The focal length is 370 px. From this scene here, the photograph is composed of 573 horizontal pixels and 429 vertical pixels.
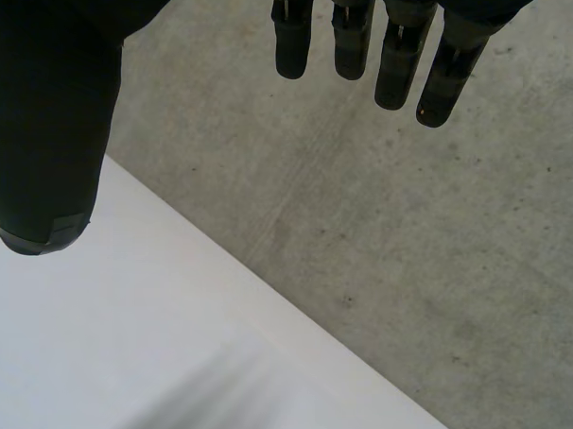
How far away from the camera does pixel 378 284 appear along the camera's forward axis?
68.0cm

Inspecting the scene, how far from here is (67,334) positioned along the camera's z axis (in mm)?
360

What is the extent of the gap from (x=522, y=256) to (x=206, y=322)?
0.503 meters

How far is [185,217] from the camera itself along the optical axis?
814mm

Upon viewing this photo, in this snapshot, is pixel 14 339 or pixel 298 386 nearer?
pixel 14 339

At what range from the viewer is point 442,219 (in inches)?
25.19

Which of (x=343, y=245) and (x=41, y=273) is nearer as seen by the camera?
(x=41, y=273)

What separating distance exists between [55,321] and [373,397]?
0.469 meters

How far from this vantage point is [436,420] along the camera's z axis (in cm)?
64.7

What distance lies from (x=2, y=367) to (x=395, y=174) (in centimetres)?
59.4

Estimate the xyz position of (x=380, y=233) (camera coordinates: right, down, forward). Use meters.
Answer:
(0.169, 0.035, 0.676)

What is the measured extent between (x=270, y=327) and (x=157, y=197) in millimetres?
416

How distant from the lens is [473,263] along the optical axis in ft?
2.056

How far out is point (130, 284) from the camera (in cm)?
48.4

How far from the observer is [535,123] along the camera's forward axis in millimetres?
589

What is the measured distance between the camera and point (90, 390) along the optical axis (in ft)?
1.059

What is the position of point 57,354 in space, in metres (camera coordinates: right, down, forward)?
(-0.210, 0.129, 0.334)

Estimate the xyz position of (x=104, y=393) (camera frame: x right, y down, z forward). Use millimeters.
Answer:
(-163, 160, 329)

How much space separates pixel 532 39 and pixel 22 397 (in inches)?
30.99

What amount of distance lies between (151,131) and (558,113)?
2.539ft

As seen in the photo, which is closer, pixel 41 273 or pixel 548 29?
pixel 41 273

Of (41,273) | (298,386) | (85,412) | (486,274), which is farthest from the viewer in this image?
(486,274)

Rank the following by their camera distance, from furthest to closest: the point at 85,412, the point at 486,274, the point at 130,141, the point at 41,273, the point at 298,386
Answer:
the point at 130,141 → the point at 486,274 → the point at 298,386 → the point at 41,273 → the point at 85,412
